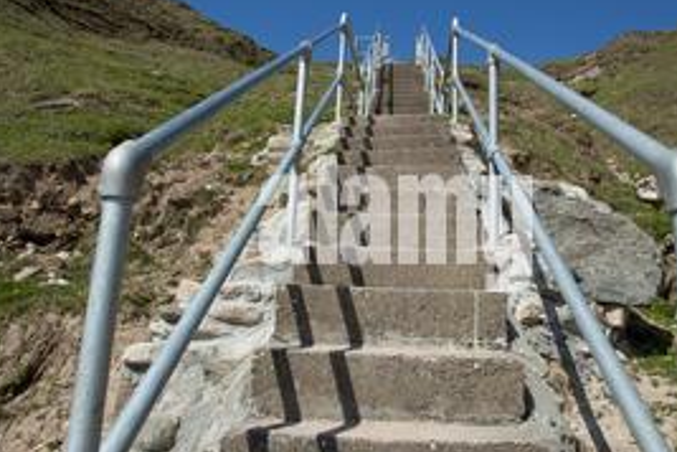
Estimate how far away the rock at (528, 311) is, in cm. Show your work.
Opposite edges: (528, 292), (528, 326)
True size: about 18.7 cm
Apparent size = 326 - 292 = 34 px
Focal length: about 590 px
Distance from the camera = focal length * true size / apparent size = 590 * 18.7 / 34 = 324.5 cm
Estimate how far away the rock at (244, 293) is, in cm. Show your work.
Opposite edges: (221, 290), (264, 294)
True size: about 23.7 cm
Apparent size = sqrt((264 - 221)^2 + (294 - 290)^2) = 43 px
Distance from the camera = focal length * true size / apparent size = 590 * 23.7 / 43 = 325.2 cm
